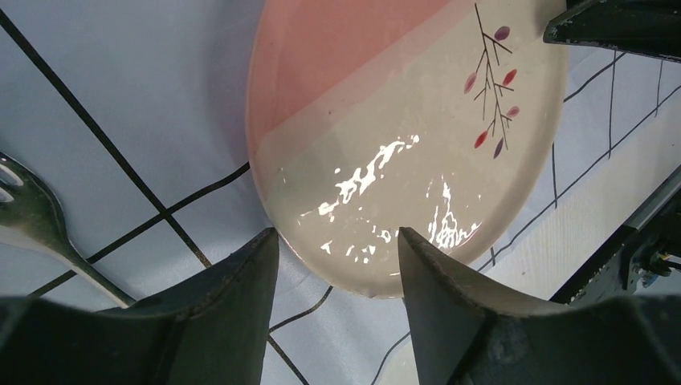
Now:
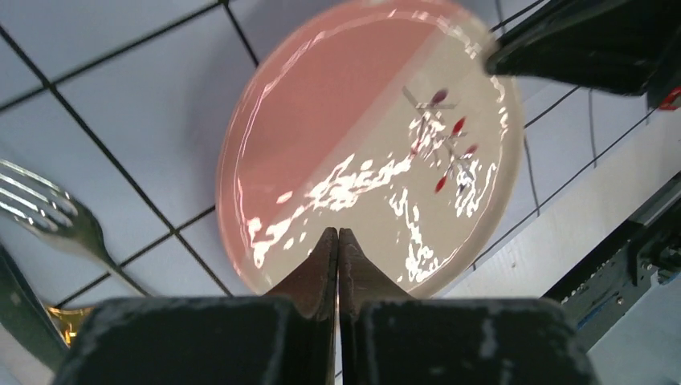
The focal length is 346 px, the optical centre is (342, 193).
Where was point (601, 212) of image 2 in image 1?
[603, 216]
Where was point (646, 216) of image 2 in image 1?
[638, 220]
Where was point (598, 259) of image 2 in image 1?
[595, 265]
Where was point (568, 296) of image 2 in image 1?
[568, 302]
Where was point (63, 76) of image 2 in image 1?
out of view
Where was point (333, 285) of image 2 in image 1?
on the gripper
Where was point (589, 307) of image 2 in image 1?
hidden
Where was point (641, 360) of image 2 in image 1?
hidden
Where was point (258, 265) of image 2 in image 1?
hidden
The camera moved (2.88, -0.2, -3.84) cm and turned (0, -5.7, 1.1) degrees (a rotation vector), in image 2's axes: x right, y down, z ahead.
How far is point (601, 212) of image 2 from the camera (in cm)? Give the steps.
Match in image 1: (603, 216)
Lens distortion: small
Corrected for the turn = (603, 216) rotated by (0, 5.7, -1.1) degrees = (662, 212)
Shift in x = 662 - 601 = 61 px
Pixels from centre = 662 - 342 = 320 px
Depth = (focal length * move right - pixels from centre * move ahead) / shift = (346 * 2.88 - 320 * (-3.84)) / 61 = (996.48 - (-1228.8)) / 61 = 2225.28 / 61 = 36.5 cm
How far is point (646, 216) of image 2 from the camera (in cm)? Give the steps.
Match in image 1: (638, 220)
Lens distortion: small
Corrected for the turn = (638, 220) rotated by (0, 5.7, -1.1) degrees = (704, 216)
Shift in x = 704 - 646 = 58 px
Pixels from centre = 704 - 342 = 362 px
Depth = (focal length * move right - pixels from centre * move ahead) / shift = (346 * 2.88 - 362 * (-3.84)) / 58 = (996.48 - (-1390.08)) / 58 = 2386.56 / 58 = 41.1 cm
